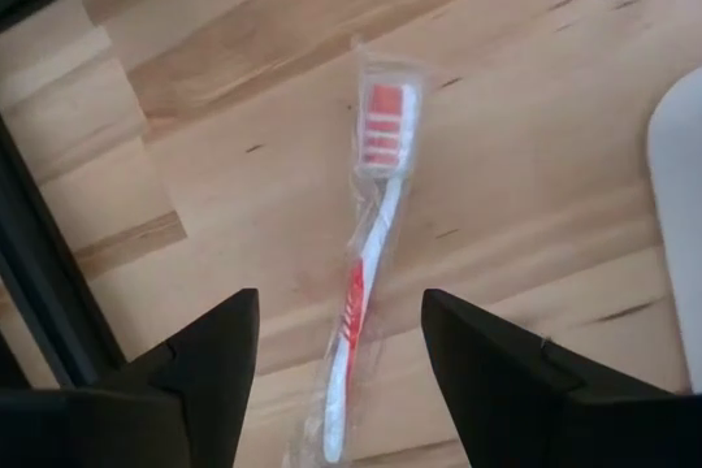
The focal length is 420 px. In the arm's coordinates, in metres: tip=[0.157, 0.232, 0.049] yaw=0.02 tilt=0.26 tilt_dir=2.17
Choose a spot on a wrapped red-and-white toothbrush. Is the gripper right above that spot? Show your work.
Wrapped red-and-white toothbrush: at (364, 260)
Going straight down, the gripper lands at: (353, 264)
Offset right in the picture ≈ 0.004 m
Offset up in the picture ≈ 0.002 m
Picture right, in the arm's axes = (cos(yaw), sin(yaw)) = (cos(0.02), sin(0.02)) = (1.000, 0.020)
Picture up, in the arm's axes = (-sin(yaw), cos(yaw)) = (-0.020, 1.000)
Move = offset right * picture right + offset up * picture up = 0.004 * (1.000, 0.020) + 0.002 * (-0.020, 1.000) = (0.004, 0.002) m
Target = tip + move = (0.157, 0.232) + (0.004, 0.002) = (0.161, 0.234) m
Distance to move = sqrt(0.004^2 + 0.002^2) = 0.004 m
Lined up (within 0.02 m)? 0.004 < 0.02, so yes
